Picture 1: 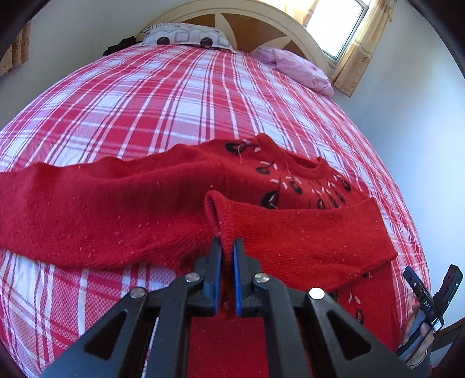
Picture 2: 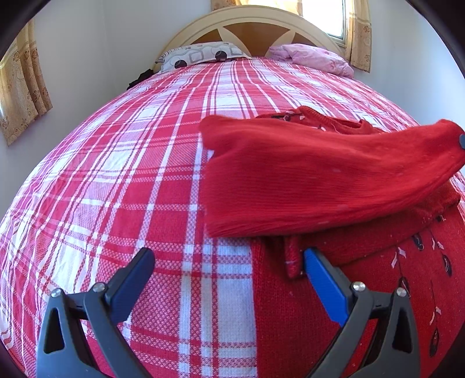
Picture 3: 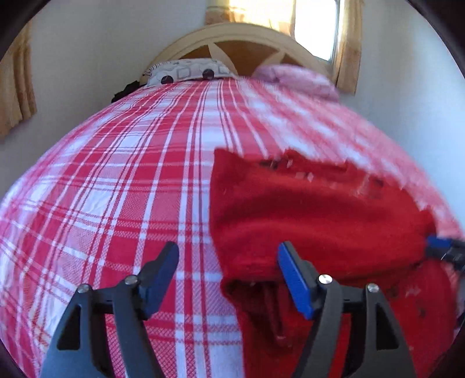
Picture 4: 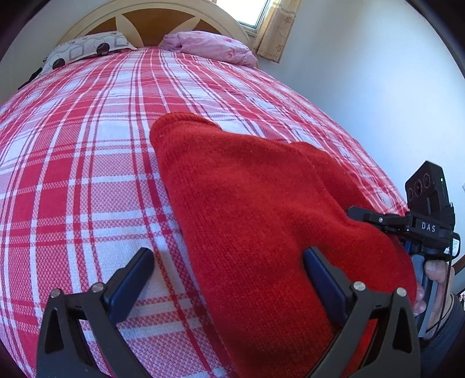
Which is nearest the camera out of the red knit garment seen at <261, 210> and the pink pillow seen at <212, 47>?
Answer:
The red knit garment.
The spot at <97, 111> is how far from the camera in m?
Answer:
0.182 m.
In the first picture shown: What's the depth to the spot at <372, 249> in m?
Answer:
0.206 m.
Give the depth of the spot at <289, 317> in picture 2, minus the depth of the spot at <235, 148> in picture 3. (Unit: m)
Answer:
-0.205 m.
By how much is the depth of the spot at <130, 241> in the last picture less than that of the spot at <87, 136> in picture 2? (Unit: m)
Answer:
0.176 m.
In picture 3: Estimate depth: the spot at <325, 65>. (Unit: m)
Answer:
1.131 m.
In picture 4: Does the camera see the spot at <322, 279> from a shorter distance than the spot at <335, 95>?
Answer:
Yes.
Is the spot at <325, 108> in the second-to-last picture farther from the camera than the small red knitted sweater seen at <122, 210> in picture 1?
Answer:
Yes.
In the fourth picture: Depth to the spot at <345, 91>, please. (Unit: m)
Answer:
1.116 m.
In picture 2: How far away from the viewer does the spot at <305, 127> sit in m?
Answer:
0.173 m.
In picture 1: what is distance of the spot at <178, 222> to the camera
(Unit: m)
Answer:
0.160 m.
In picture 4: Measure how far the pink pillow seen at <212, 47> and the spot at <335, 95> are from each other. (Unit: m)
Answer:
1.190 m.
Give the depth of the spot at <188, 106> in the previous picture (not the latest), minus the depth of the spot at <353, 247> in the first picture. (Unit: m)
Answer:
0.293 m.
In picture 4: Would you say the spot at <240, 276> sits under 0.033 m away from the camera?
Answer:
No.
